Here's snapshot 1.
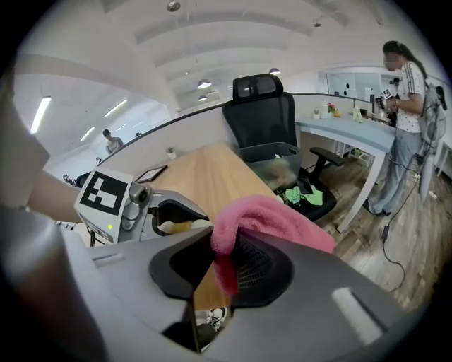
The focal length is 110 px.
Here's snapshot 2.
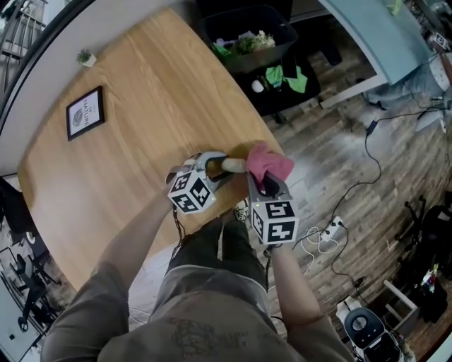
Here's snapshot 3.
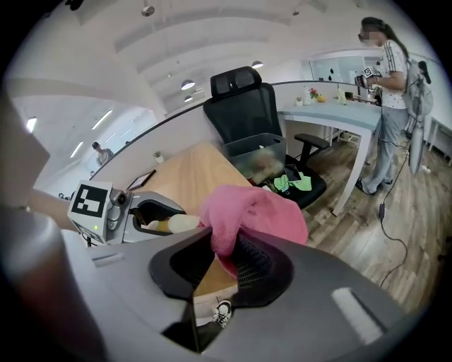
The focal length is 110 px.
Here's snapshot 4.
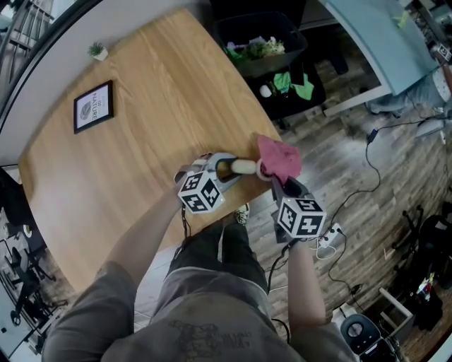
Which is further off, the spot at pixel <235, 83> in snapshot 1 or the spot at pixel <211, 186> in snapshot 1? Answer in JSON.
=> {"value": "spot at pixel <235, 83> in snapshot 1"}
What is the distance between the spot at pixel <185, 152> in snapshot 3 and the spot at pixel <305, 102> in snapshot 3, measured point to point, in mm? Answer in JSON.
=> {"value_mm": 1163}
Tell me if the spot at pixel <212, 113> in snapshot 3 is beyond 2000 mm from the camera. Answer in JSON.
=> {"value": false}
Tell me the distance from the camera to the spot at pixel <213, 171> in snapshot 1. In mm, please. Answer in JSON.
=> {"value_mm": 404}
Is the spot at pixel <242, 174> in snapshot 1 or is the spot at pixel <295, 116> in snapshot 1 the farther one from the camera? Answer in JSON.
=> {"value": "spot at pixel <295, 116> in snapshot 1"}
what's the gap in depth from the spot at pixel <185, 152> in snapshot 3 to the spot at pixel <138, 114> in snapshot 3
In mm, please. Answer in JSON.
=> {"value_mm": 2666}
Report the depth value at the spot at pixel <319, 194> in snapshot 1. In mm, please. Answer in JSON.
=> {"value_mm": 491}
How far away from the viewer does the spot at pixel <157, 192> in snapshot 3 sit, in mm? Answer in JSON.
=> {"value_mm": 374}
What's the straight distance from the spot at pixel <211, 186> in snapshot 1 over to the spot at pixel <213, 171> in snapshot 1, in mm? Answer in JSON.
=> {"value_mm": 92}
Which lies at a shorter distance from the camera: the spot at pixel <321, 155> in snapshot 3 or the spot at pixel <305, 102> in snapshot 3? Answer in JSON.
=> {"value": "spot at pixel <305, 102> in snapshot 3"}
